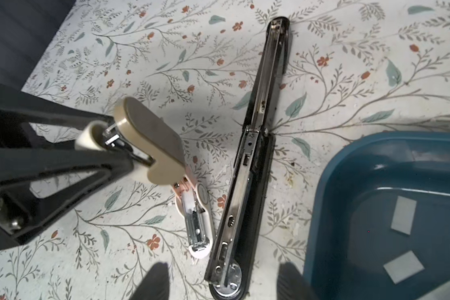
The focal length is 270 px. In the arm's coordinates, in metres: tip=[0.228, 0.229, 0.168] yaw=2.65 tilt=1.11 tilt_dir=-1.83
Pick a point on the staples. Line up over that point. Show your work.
Staples: at (404, 265)
Spot straight below the gripper: (304, 297)
Offset right in the picture ≈ 0.074 m
Offset up in the picture ≈ 0.016 m
Picture right, in the arm's axes = (cos(yaw), sin(yaw)) = (cos(2.65), sin(2.65)) = (-0.882, 0.472)
Picture up, in the arm's axes = (-sin(yaw), cos(yaw)) = (-0.472, -0.882)
Move = offset right × picture right + offset up × picture up = 0.074 × (-0.882, 0.472) + 0.016 × (-0.472, -0.882) = (-0.073, 0.021) m
New position = tip + move = (0.228, 0.229) + (-0.073, 0.021) = (0.155, 0.250) m
Length of the move = √((-0.073)² + 0.021²) = 0.076 m
Already lined up (within 0.02 m)? 0.076 ≥ 0.02, so no
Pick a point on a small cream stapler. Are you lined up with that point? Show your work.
Small cream stapler: at (143, 142)
Spot straight below the gripper: (304, 297)
Offset right in the picture ≈ -0.053 m
Offset up in the picture ≈ 0.068 m
Picture right, in the arm's axes = (cos(yaw), sin(yaw)) = (cos(2.65), sin(2.65)) = (-0.882, 0.472)
Picture up, in the arm's axes = (-sin(yaw), cos(yaw)) = (-0.472, -0.882)
Move = offset right × picture right + offset up × picture up = -0.053 × (-0.882, 0.472) + 0.068 × (-0.472, -0.882) = (0.015, -0.085) m
New position = tip + move = (0.228, 0.229) + (0.015, -0.085) = (0.243, 0.144) m
Length of the move = √(0.015² + (-0.085)²) = 0.086 m
Lined up (within 0.02 m)? 0.086 ≥ 0.02, so no
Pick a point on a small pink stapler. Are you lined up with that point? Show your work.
Small pink stapler: at (195, 218)
Spot straight below the gripper: (304, 297)
Offset right in the picture ≈ -0.092 m
Offset up in the picture ≈ 0.064 m
Picture right, in the arm's axes = (cos(yaw), sin(yaw)) = (cos(2.65), sin(2.65)) = (-0.882, 0.472)
Picture up, in the arm's axes = (-sin(yaw), cos(yaw)) = (-0.472, -0.882)
Move = offset right × picture right + offset up × picture up = -0.092 × (-0.882, 0.472) + 0.064 × (-0.472, -0.882) = (0.051, -0.100) m
New position = tip + move = (0.228, 0.229) + (0.051, -0.100) = (0.279, 0.129) m
Length of the move = √(0.051² + (-0.100)²) = 0.112 m
Lined up (within 0.02 m)? 0.112 ≥ 0.02, so no
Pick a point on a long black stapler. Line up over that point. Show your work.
Long black stapler: at (261, 121)
Spot straight below the gripper: (304, 297)
Offset right in the picture ≈ -0.013 m
Offset up in the picture ≈ 0.144 m
Picture right, in the arm's axes = (cos(yaw), sin(yaw)) = (cos(2.65), sin(2.65)) = (-0.882, 0.472)
Picture up, in the arm's axes = (-sin(yaw), cos(yaw)) = (-0.472, -0.882)
Move = offset right × picture right + offset up × picture up = -0.013 × (-0.882, 0.472) + 0.144 × (-0.472, -0.882) = (-0.057, -0.133) m
New position = tip + move = (0.228, 0.229) + (-0.057, -0.133) = (0.171, 0.096) m
Length of the move = √((-0.057)² + (-0.133)²) = 0.145 m
Already lined up (within 0.02 m)? 0.145 ≥ 0.02, so no
